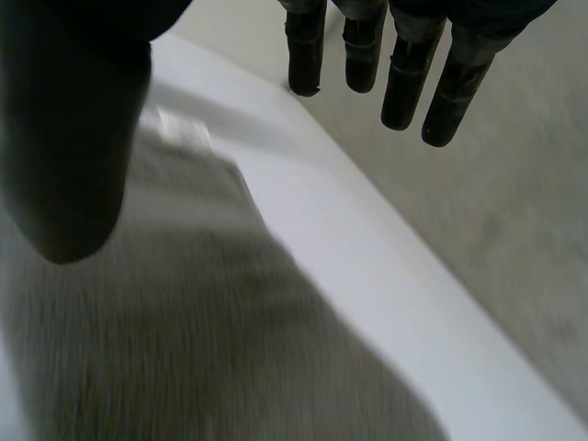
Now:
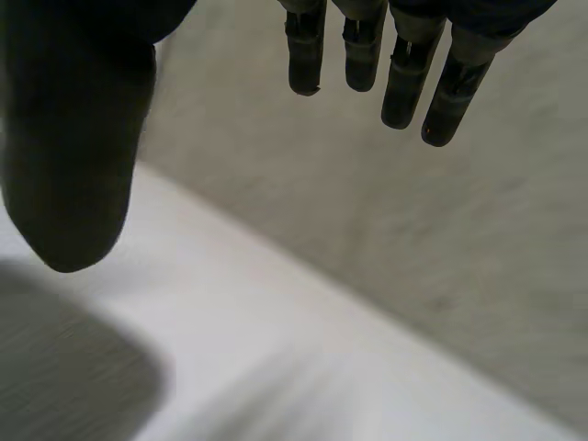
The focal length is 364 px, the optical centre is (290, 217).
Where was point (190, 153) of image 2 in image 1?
[345, 99]
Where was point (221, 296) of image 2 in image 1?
[352, 235]
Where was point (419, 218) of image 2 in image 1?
[576, 236]
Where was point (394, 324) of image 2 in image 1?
[499, 332]
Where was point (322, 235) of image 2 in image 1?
[453, 218]
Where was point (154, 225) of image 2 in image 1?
[302, 153]
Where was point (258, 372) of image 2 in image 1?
[377, 312]
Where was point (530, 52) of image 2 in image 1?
out of view
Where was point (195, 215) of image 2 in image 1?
[334, 157]
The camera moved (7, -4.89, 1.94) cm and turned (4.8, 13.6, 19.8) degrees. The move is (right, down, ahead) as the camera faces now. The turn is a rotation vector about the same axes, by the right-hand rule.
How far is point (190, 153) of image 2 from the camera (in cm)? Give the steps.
Match in image 1: (345, 99)
Lens distortion: small
Without the rotation = (345, 99) rotated by (-4.8, -13.6, -19.8) degrees = (222, 134)
Shift in x = 222 - 190 = 32 px
Pixels from centre = 222 - 290 = -68 px
Depth = (focal length · move right - pixels from centre · move ahead) / shift = (364 · 7 - (-68) · 1.94) / 32 = (2548 - (-131.92)) / 32 = 2679.92 / 32 = 83.7 cm
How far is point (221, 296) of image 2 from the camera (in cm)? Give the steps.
Match in image 1: (352, 235)
Lens distortion: small
Without the rotation = (352, 235) rotated by (-4.8, -13.6, -19.8) degrees = (274, 258)
Shift in x = 274 - 221 = 53 px
Pixels from centre = 274 - 290 = -16 px
Depth = (focal length · move right - pixels from centre · move ahead) / shift = (364 · 7 - (-16) · 1.94) / 53 = (2548 - (-31.04)) / 53 = 2579.04 / 53 = 48.7 cm
